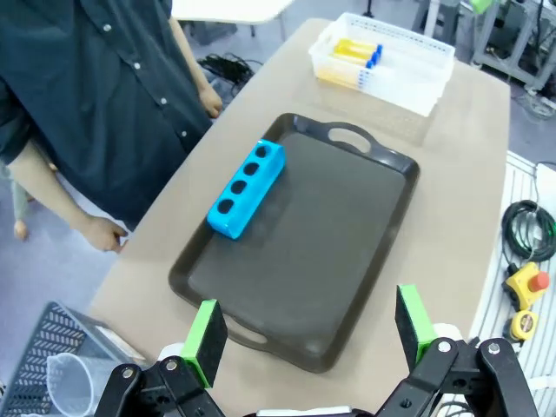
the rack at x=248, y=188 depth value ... 0.488m.
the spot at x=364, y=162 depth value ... 0.556m.
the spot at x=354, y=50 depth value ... 0.656m.
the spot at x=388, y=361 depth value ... 0.413m.
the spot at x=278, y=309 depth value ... 0.460m.
